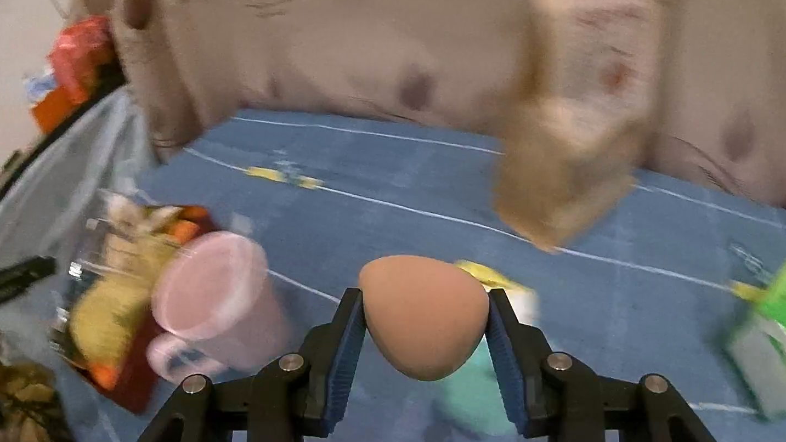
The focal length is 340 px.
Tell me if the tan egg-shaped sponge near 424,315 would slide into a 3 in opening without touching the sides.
Yes.
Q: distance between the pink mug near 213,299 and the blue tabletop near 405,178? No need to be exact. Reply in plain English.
It's about 10 in.
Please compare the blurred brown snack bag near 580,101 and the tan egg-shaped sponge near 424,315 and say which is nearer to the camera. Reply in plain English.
The tan egg-shaped sponge.
